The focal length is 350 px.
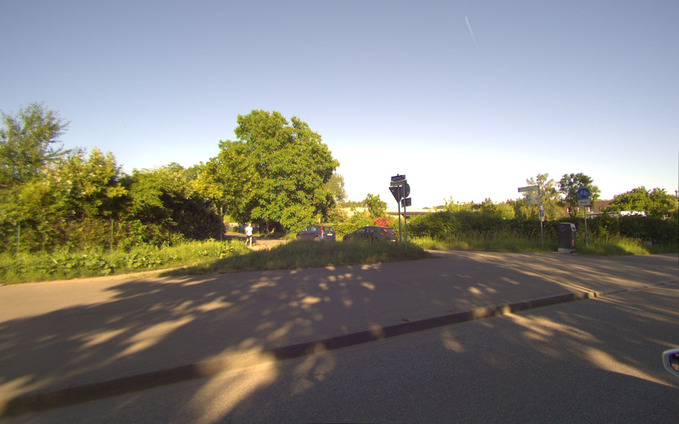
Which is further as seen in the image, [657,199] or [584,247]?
[657,199]

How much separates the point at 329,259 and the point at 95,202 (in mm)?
8190

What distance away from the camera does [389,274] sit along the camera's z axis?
8.56 m

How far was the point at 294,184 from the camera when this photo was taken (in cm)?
3957

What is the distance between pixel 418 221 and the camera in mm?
26640

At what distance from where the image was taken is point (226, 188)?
23197mm

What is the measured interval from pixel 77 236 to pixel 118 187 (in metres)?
1.95

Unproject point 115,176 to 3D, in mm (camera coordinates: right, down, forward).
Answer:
(-7752, -1251, 11886)

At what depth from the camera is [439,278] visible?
26.3 feet

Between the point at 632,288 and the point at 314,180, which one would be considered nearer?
the point at 632,288

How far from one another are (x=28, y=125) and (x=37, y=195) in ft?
12.2

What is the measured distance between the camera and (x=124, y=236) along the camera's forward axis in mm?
12746

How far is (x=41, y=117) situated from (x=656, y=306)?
19157 mm

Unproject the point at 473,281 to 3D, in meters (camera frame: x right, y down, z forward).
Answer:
(2.92, 1.42, 7.76)

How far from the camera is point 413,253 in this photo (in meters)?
13.3

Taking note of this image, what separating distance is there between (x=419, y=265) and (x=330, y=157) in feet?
95.5

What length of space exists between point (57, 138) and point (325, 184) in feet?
92.8

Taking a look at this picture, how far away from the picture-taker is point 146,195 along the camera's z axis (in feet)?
42.5

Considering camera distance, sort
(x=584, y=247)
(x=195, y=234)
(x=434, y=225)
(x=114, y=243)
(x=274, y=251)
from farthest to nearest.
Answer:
(x=434, y=225) → (x=584, y=247) → (x=195, y=234) → (x=114, y=243) → (x=274, y=251)

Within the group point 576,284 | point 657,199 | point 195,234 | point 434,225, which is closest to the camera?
point 576,284

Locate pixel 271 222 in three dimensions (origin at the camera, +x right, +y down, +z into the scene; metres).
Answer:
(-8.30, 0.88, 41.17)

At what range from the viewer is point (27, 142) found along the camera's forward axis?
1336 centimetres

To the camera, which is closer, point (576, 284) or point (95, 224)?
point (576, 284)
